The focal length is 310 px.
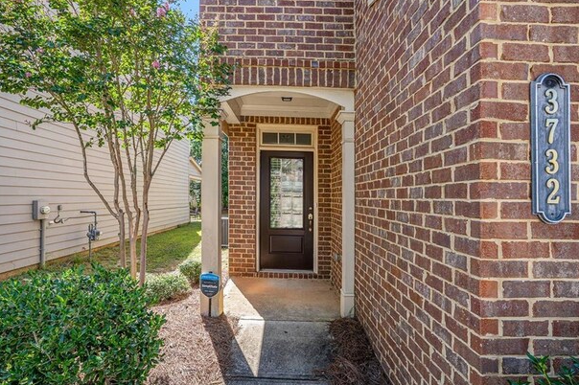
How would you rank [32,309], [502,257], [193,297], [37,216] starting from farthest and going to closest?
[37,216] > [193,297] > [32,309] > [502,257]

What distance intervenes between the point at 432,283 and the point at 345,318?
2.02 metres

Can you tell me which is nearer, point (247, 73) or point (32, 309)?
point (32, 309)

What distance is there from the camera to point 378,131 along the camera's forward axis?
2739 mm

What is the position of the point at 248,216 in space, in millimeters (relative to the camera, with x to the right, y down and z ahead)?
(-691, 416, 5178)

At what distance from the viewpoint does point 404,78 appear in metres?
2.16

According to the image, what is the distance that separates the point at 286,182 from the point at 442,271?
3820 mm

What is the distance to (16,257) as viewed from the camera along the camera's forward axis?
15.8ft

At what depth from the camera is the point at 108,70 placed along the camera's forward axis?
8.70ft

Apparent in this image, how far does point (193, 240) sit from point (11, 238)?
4631 mm

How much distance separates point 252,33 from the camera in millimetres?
3439

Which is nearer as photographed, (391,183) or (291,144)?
(391,183)

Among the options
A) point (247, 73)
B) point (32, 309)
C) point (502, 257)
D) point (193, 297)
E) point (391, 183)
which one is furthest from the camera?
point (193, 297)

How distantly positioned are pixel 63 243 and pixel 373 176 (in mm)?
6130

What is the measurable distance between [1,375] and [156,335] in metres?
0.74

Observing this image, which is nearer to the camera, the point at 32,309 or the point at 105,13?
the point at 32,309

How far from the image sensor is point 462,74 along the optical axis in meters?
1.46

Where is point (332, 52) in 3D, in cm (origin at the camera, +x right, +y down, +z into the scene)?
(49, -160, 347)

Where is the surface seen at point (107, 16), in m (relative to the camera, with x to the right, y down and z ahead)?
(-1.47, -1.42, 2.46)

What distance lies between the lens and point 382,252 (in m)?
2.60

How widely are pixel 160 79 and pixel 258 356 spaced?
2.65 meters

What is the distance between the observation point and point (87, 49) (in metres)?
2.55

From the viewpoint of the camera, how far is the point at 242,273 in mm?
5146
